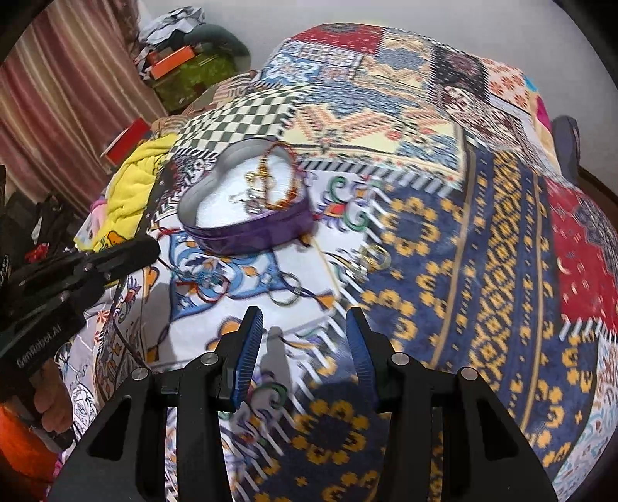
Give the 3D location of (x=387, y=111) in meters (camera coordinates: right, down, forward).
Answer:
(0.083, -0.138, 0.187)

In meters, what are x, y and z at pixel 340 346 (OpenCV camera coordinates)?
(0.022, 0.052, 0.129)

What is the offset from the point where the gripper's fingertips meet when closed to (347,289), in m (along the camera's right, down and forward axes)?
(0.028, -0.015, 0.016)

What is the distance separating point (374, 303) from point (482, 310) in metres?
0.076

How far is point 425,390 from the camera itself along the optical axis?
0.057m

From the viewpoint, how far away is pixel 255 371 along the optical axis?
129 mm

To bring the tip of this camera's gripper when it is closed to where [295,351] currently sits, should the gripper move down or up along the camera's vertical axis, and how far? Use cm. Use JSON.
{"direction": "down", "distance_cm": 2.0}

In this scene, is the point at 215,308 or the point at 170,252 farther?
the point at 170,252

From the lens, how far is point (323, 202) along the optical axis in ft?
0.600

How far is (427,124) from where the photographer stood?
0.180 meters

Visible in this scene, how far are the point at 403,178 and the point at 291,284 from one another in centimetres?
11.0

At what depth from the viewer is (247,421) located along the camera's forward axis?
113 millimetres

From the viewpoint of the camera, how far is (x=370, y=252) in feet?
0.517

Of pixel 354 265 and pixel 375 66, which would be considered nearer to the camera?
pixel 354 265

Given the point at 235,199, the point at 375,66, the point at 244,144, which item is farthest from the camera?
the point at 375,66

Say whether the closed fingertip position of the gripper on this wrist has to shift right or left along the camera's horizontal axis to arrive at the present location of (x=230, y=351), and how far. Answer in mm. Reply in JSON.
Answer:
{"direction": "left", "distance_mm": 27}

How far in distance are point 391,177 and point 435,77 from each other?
1.475ft

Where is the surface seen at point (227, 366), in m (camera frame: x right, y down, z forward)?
(-0.025, 0.037, 0.071)

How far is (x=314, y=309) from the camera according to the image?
5.64 inches

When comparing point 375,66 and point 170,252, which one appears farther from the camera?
point 375,66

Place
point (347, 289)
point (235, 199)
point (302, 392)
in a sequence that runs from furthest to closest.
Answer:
1. point (235, 199)
2. point (347, 289)
3. point (302, 392)

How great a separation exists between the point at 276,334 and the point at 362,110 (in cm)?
20.6

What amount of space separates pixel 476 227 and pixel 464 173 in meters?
0.042

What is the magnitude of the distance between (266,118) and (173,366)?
0.837ft

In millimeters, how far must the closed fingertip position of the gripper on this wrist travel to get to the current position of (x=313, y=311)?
15

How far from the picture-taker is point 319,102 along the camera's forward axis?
0.693ft

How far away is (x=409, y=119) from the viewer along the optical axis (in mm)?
182
